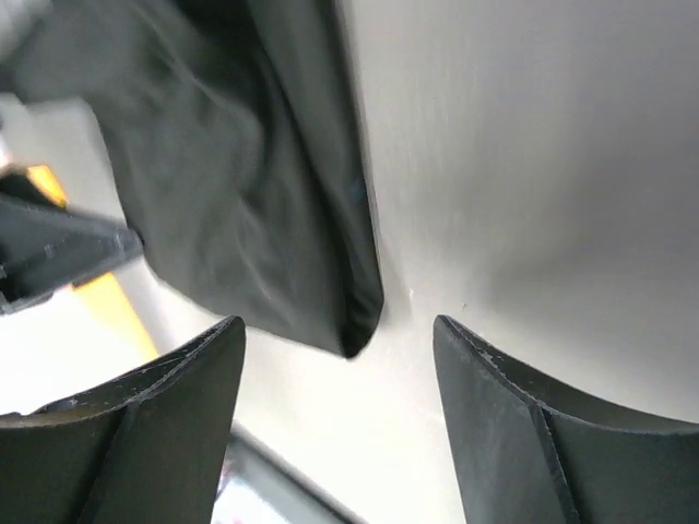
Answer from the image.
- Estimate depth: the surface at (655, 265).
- Roughly 10.4 cm.
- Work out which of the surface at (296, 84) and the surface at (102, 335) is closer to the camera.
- It looks like the surface at (296, 84) is nearer.
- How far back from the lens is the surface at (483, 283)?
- Roughly 14.3 cm from the viewpoint.
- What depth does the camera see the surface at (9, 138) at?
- That's 53.3 cm.
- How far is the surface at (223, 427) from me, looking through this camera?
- I'd say 12.0 cm.
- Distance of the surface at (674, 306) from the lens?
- 10.6 cm, roughly.
